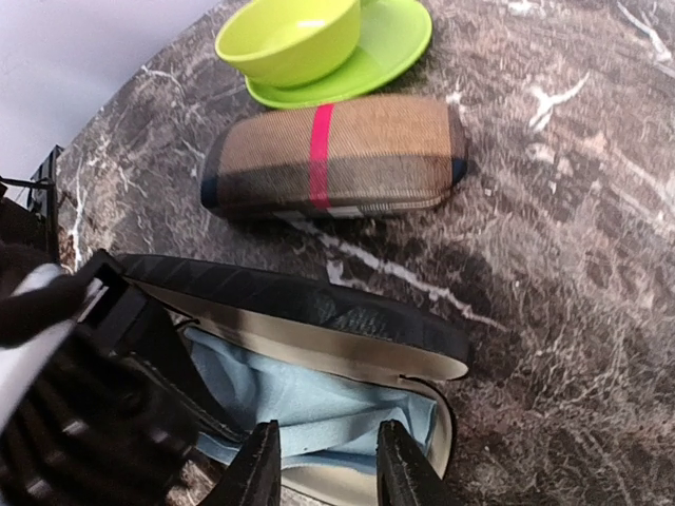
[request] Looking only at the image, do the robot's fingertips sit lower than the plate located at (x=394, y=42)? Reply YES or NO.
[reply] YES.
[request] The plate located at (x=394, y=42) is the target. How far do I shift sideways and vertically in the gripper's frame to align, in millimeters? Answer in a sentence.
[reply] The in-plane displacement from the gripper axis to the plate located at (x=394, y=42) amounts to 48 millimetres right and 127 millimetres up.
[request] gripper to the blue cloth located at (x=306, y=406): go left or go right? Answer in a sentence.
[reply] The lateral correction needed for the blue cloth located at (x=306, y=406) is to the left.
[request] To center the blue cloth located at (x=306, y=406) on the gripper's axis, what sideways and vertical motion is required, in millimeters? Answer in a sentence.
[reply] The in-plane displacement from the gripper axis to the blue cloth located at (x=306, y=406) amounts to 10 millimetres left and 42 millimetres down.
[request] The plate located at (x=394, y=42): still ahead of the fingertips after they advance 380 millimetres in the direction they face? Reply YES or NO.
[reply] NO.
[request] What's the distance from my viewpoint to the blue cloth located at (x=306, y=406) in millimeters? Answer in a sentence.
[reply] The distance between the lens and the blue cloth located at (x=306, y=406) is 154 millimetres.
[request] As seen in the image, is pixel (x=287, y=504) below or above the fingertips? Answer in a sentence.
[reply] Pixel (x=287, y=504) appears below the fingertips in the image.
